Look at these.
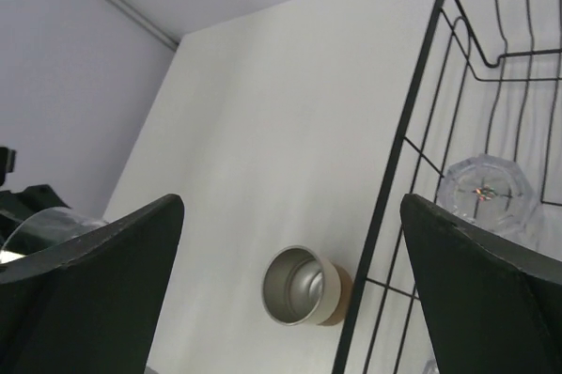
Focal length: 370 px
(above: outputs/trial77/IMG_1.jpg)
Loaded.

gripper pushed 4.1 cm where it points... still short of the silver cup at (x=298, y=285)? yes
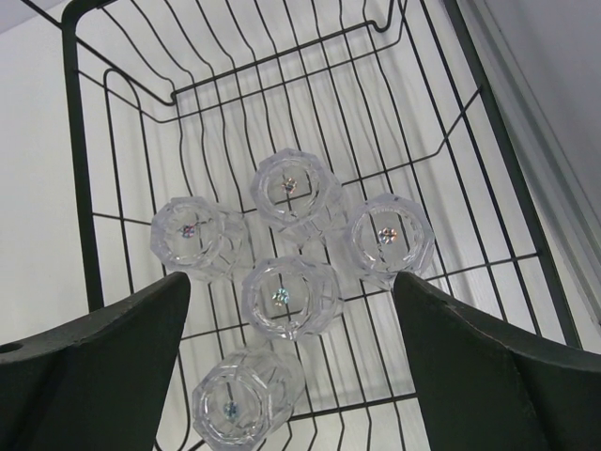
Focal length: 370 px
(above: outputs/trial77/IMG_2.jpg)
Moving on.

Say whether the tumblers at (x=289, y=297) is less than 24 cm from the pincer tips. yes
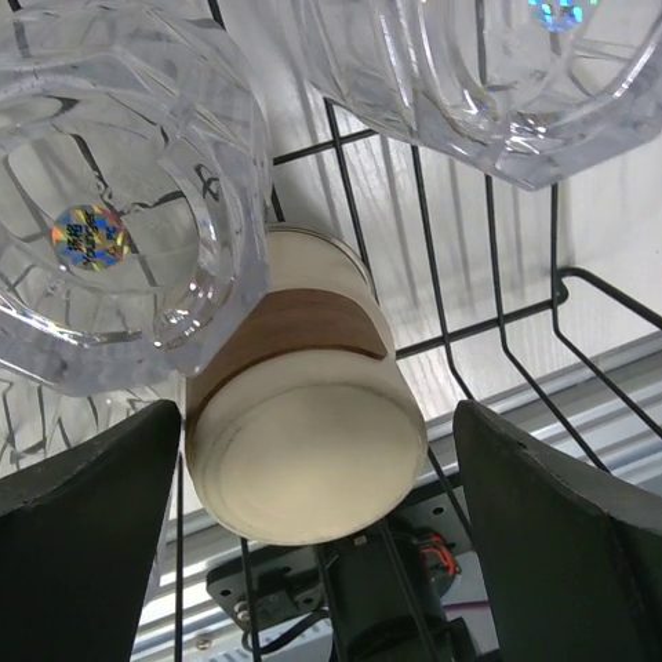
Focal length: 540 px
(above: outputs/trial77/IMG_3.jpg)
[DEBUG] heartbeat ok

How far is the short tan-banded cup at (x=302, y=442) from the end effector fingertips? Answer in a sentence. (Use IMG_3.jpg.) Distance from the claw tips to the short tan-banded cup at (x=302, y=442) is estimated at 1.6 cm.
